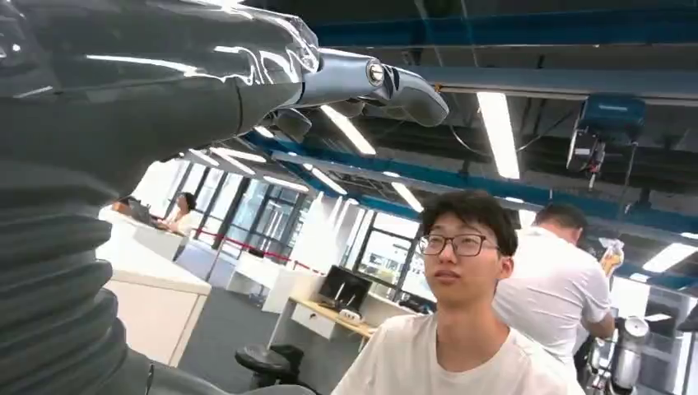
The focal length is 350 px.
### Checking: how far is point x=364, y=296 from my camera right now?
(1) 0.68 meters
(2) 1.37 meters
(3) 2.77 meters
3

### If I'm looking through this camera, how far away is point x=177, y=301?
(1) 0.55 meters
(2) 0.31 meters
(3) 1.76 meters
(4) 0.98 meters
1

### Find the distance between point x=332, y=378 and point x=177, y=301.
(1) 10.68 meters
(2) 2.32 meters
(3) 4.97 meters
2

